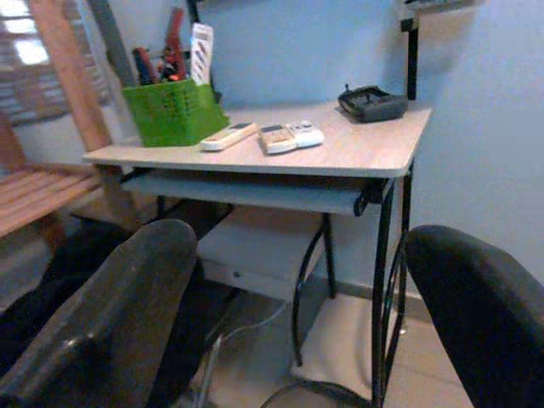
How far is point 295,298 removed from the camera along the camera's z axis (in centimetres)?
81.6

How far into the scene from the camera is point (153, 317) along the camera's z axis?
0.072 meters

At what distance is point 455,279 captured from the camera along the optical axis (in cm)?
7.8

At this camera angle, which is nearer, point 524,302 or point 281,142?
point 524,302

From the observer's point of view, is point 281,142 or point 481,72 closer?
point 281,142

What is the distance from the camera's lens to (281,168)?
0.498 meters

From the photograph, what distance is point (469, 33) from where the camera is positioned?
0.653 metres

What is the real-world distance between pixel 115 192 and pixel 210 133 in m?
0.261

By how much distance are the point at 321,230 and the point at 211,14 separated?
2.058 ft

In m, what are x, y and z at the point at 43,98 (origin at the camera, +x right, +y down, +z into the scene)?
(-0.681, -0.314, 1.006)

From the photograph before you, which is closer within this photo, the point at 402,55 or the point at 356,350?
the point at 402,55

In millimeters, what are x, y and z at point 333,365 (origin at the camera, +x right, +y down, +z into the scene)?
(155, 414, 870)

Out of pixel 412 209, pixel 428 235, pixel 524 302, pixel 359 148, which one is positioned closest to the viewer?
pixel 524 302

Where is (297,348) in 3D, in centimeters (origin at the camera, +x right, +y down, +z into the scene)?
(6.1, 36.8, 86.4)

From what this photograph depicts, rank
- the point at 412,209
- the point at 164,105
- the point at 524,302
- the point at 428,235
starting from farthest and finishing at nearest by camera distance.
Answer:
the point at 412,209 → the point at 164,105 → the point at 428,235 → the point at 524,302

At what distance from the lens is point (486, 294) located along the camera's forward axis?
0.221 ft

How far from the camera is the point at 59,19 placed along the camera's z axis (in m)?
0.648

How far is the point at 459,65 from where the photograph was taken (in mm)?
685

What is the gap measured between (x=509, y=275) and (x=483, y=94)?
77.4 cm

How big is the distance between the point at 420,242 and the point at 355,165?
0.375 meters

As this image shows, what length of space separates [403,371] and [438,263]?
3.188 ft

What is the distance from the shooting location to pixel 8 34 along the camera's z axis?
0.921 metres
